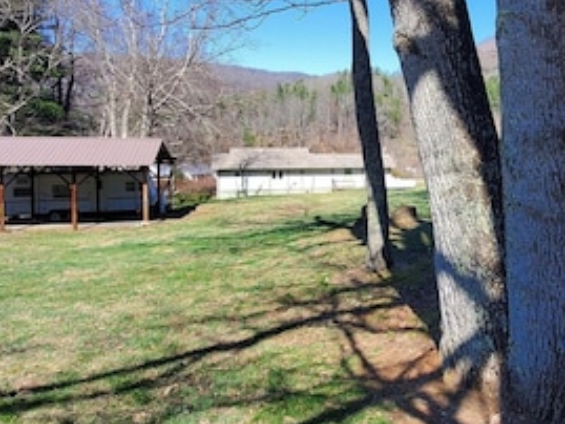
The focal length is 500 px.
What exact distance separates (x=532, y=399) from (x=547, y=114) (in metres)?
1.46

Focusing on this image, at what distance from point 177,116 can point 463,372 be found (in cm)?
2640

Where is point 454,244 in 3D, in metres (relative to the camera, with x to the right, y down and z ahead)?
(1.00, 0.18, 2.71)

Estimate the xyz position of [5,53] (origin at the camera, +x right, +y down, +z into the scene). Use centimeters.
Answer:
(-1142, -712, 2393)

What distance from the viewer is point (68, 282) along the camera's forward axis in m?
8.37

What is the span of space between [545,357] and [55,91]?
28176mm

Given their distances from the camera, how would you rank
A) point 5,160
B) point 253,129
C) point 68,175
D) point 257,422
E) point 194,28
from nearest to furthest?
point 257,422 → point 194,28 → point 5,160 → point 68,175 → point 253,129

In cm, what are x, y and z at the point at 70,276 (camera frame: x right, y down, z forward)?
(-309, 89, 891)

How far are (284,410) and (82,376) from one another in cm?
186

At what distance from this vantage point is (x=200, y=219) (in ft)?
60.6

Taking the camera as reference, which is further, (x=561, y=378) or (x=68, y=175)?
(x=68, y=175)

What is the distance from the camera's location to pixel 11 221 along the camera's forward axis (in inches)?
804

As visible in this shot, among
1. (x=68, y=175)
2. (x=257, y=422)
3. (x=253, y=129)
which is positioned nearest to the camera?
(x=257, y=422)

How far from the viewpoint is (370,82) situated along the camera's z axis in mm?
6749

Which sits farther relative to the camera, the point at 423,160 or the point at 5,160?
the point at 5,160

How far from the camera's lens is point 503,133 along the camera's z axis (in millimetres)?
2251

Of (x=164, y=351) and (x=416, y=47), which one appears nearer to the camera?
(x=416, y=47)

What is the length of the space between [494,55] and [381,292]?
11.2ft

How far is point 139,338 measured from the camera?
5.16m

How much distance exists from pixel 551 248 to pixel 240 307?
3.94m

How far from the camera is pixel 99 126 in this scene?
2798 cm

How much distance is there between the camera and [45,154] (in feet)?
58.7

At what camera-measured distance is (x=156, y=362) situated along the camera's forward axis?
451 cm
